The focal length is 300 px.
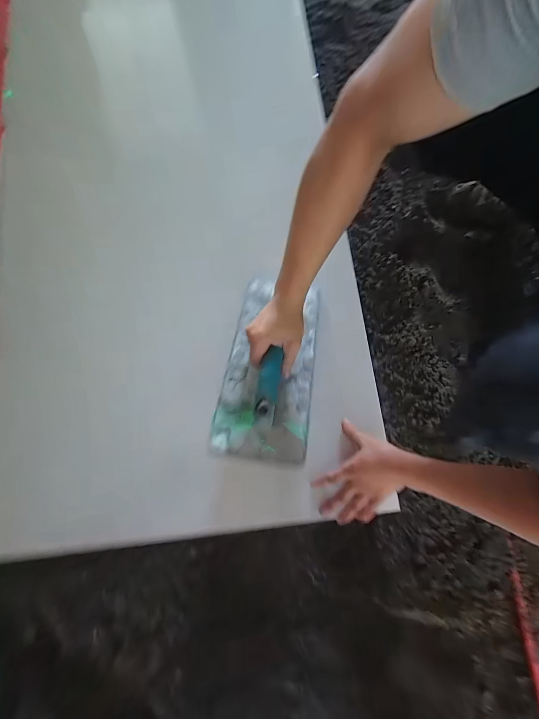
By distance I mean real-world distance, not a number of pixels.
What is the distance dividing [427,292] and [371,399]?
0.265 metres

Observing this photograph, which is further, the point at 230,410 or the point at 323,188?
the point at 230,410

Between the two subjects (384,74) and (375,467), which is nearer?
(384,74)

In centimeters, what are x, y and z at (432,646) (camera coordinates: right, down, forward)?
(27.4, 48.2, 48.5)

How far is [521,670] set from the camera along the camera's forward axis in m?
0.507

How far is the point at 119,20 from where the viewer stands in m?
1.067

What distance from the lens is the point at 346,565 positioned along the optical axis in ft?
1.651

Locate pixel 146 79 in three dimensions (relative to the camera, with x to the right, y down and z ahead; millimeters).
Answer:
(-481, -1099, 1187)

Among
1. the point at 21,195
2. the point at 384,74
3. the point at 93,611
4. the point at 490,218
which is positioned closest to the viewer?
the point at 384,74

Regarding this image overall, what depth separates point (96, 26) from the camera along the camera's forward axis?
1056mm

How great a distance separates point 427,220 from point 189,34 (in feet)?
3.851

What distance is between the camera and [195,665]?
448 millimetres

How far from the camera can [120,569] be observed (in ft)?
1.679

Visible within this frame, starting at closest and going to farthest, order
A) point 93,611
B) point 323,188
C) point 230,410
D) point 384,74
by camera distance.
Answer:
point 384,74, point 323,188, point 230,410, point 93,611

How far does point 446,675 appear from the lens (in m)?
0.464

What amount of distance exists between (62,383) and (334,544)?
68.3 centimetres

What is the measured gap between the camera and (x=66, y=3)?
0.982 meters

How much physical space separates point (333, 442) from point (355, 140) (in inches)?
17.08

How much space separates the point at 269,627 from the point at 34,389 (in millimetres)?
661

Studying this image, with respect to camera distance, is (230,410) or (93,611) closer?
(230,410)

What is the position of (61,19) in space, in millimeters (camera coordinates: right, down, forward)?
(-687, -1125, 1003)

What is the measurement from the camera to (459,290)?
2.263 feet

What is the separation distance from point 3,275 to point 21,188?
24.6 centimetres
